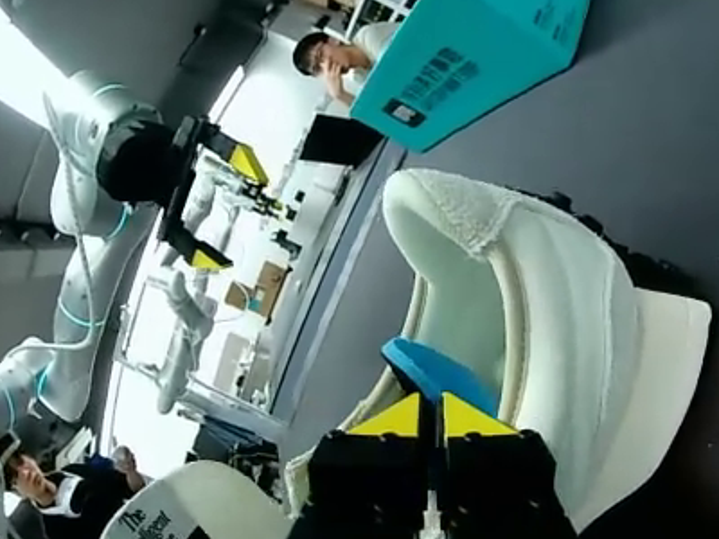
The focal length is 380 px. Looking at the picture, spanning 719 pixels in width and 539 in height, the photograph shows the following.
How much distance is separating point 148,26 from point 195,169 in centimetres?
414.9

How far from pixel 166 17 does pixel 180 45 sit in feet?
2.201

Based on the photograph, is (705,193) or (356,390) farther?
(356,390)

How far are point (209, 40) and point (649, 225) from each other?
5422 mm

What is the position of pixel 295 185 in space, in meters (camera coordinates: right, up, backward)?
(-0.700, 0.878, -3.942)

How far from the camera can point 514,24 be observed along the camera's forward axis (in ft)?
0.790

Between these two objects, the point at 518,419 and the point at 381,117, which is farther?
the point at 381,117

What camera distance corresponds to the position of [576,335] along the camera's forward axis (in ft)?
0.282

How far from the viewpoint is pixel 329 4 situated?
4.049 metres

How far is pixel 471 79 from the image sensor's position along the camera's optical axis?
13.52 inches

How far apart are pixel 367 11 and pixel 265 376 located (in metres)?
4.447

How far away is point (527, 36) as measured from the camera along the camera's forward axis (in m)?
0.247

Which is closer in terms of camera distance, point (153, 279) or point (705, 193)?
point (705, 193)

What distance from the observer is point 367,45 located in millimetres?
1404

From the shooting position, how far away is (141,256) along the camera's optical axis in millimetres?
4267

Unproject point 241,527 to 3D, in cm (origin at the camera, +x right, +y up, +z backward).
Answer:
(-4.2, -8.2, -9.7)

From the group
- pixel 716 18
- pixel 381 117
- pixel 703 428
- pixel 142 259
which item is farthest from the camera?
pixel 142 259

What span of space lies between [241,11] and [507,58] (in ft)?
17.635

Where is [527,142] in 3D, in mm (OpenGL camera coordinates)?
(138, 108, -281)

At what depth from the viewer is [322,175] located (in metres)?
2.185

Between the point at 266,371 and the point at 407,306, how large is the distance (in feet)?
13.254

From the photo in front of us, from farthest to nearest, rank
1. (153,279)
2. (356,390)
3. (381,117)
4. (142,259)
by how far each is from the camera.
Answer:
(142,259) → (153,279) → (381,117) → (356,390)

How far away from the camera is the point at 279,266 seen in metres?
4.472
